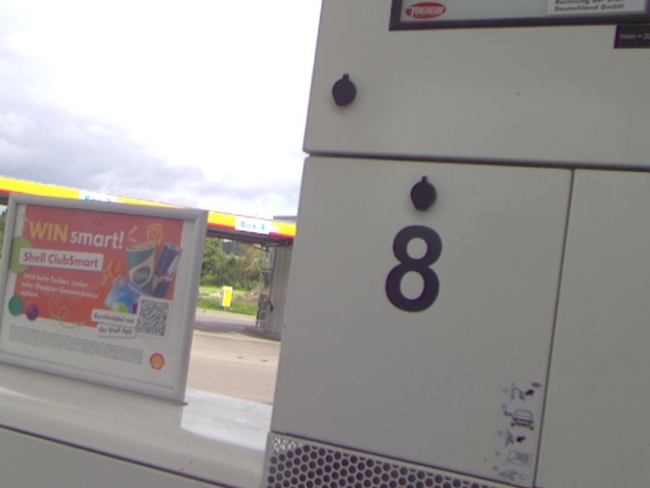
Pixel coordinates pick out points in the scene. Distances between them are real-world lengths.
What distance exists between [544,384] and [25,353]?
54.9ft

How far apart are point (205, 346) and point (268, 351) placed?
2.15 meters

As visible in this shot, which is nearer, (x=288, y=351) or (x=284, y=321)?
(x=288, y=351)

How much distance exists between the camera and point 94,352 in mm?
16195

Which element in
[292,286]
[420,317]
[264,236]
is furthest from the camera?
[264,236]

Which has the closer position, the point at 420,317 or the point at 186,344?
the point at 186,344

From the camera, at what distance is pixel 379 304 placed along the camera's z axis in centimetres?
2760

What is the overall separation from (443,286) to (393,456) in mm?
23486

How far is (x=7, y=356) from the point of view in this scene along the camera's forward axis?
13.6 meters

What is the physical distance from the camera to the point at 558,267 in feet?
84.1

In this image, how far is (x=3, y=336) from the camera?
16226 mm

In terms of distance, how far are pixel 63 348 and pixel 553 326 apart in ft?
59.3

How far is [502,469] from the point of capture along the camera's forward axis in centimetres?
972

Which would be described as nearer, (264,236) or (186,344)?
(186,344)

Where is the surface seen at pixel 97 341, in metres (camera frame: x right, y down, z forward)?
(-5.23, 2.17, 18.34)

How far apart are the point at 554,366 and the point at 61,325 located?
53.7ft

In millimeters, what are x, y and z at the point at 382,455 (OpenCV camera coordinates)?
(615, 2236, 9142)

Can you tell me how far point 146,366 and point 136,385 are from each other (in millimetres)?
2662

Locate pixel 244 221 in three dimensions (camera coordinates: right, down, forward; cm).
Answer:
(-257, -65, 2566)

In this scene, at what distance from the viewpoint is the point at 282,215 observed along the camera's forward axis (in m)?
32.0

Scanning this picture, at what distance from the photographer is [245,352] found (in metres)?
22.0

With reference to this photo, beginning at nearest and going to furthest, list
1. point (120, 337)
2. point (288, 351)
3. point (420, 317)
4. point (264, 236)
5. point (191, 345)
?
1. point (120, 337)
2. point (191, 345)
3. point (288, 351)
4. point (420, 317)
5. point (264, 236)

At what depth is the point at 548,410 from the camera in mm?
18873
